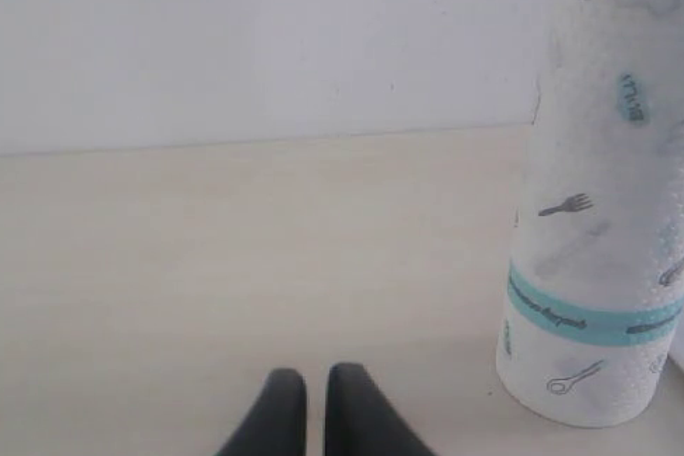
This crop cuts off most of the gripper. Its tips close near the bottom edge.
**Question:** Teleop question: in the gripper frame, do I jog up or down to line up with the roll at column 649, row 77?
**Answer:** The gripper should go up.

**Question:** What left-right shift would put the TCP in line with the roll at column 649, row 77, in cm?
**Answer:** My estimate is 11.9cm to the right.

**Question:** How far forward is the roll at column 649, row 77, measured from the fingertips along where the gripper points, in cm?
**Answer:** 16.0cm in the pointing direction.

